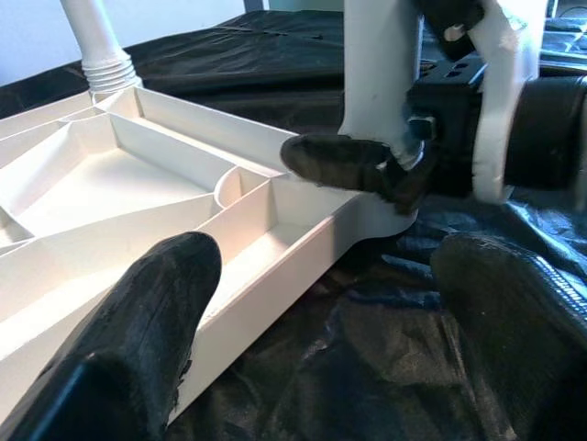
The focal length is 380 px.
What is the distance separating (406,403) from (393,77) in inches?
5.47

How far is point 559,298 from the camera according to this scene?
0.210 feet

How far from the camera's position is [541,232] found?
20.7 cm

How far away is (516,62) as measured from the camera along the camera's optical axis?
13.0 cm

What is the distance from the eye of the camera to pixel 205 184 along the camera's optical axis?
25.8 cm

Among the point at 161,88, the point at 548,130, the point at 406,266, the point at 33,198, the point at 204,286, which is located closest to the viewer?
the point at 204,286

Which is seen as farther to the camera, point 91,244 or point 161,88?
point 161,88

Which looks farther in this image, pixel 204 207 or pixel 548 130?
pixel 204 207

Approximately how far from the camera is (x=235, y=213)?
197 mm

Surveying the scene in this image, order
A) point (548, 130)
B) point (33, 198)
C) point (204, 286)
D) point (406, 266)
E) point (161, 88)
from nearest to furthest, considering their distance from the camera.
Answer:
point (204, 286) < point (548, 130) < point (406, 266) < point (33, 198) < point (161, 88)

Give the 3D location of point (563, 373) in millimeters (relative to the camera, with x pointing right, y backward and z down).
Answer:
(42, -59, 24)

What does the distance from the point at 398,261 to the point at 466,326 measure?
11.1 centimetres

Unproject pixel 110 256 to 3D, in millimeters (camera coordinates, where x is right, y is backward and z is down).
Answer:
(-100, -204, 19)

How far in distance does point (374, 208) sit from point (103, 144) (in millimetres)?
256

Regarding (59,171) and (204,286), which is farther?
(59,171)

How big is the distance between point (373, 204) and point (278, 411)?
109 mm

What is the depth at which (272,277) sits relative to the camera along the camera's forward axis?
0.508 ft

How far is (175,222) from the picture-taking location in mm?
211

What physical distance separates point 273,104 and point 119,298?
35.1cm

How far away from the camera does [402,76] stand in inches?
6.85

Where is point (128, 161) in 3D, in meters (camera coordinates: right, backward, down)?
(-0.139, -0.312, -0.050)

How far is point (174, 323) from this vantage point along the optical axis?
7.2cm

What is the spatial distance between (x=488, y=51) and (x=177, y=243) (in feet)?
0.415
